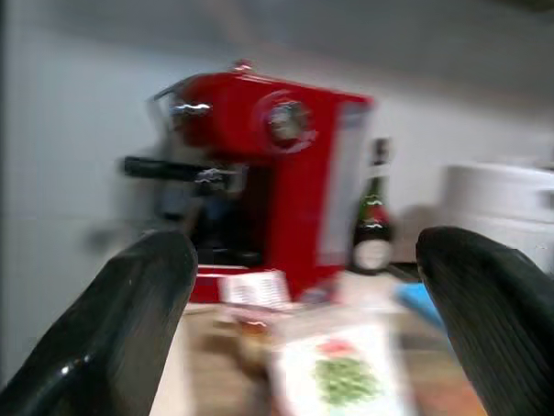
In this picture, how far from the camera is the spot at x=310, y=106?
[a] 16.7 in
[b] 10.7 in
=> [a]
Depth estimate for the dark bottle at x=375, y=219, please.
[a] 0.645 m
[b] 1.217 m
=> [a]
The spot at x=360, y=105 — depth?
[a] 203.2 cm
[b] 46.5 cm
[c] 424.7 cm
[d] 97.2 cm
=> [b]
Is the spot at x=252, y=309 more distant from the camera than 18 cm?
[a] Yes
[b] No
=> [a]
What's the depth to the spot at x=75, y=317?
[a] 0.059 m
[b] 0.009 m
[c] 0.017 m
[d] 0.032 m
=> [a]
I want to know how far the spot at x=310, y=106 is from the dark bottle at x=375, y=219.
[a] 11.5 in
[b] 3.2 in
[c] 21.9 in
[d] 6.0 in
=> [a]
